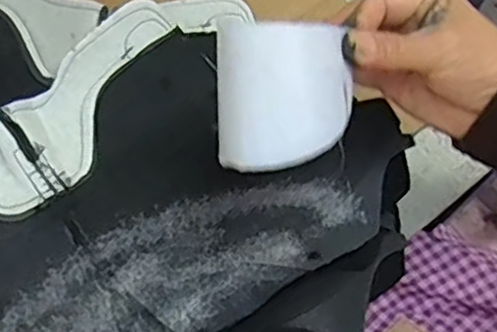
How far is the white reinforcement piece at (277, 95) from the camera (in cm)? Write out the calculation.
Edges: (284, 21), (284, 169)
Actual size ≈ 7.3 cm
Apparent size = 169 - 21 = 148 px
Focal length ≈ 660 px
Depth = focal length × actual size / apparent size = 660 × 7.3 / 148 = 32.6 cm
